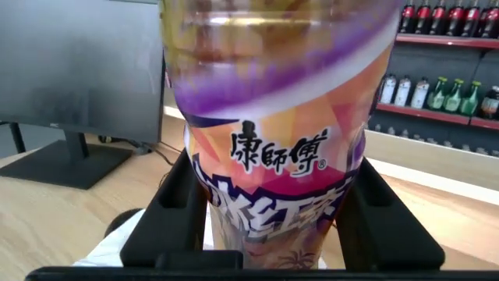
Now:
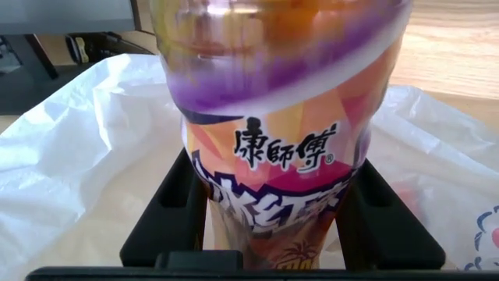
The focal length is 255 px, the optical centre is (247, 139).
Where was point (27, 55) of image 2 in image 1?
[72, 139]
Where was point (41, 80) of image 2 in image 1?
[76, 157]
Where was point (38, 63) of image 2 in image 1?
[78, 145]
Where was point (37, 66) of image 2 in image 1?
[77, 147]
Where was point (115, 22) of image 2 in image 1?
[145, 136]
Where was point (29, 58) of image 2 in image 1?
[73, 141]
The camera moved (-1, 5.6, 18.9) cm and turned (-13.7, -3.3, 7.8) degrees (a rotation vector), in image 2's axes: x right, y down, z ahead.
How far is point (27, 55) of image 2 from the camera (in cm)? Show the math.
In image 1: (72, 139)
Lens distortion: small
Without the rotation = (72, 139) rotated by (13.7, 3.3, -7.8) degrees = (87, 101)
Parallax in x = 87 - 27 = 60 px
Pixels from centre = 87 - 247 = -160 px
Depth = (focal length * move right - pixels from centre * move ahead) / parallax = (255 * (-1) - (-160) * 18.9) / 60 = (-255 - (-3024)) / 60 = 2769 / 60 = 46.1 cm
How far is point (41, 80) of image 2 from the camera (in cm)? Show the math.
In image 1: (76, 157)
Lens distortion: small
Without the rotation = (76, 157) rotated by (13.7, 3.3, -7.8) degrees = (96, 118)
Parallax in x = 96 - 41 = 55 px
Pixels from centre = 96 - 247 = -151 px
Depth = (focal length * move right - pixels from centre * move ahead) / parallax = (255 * (-1) - (-151) * 18.9) / 55 = (-255 - (-2853.9)) / 55 = 2598.9 / 55 = 47.3 cm
